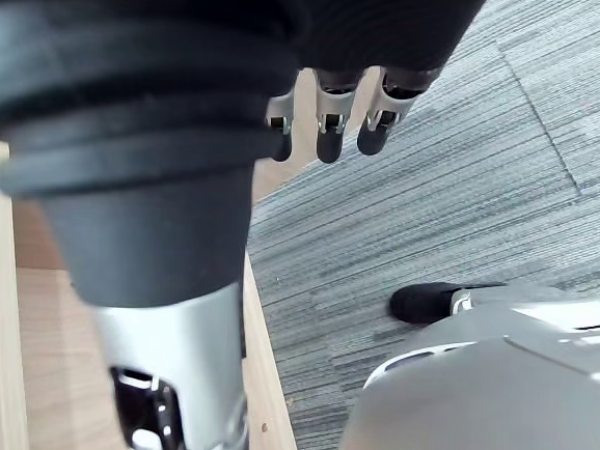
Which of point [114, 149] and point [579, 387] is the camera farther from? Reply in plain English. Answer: Out of point [114, 149] and point [579, 387], the one further from the camera is point [579, 387].
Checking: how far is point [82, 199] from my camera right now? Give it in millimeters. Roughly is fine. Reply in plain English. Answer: The distance from the camera to point [82, 199] is 46 mm.
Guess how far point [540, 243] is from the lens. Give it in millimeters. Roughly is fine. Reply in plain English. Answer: Looking through the camera, point [540, 243] is about 521 mm away.
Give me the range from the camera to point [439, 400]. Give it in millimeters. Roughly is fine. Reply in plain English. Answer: Relative to the camera, point [439, 400] sits at a depth of 126 mm.
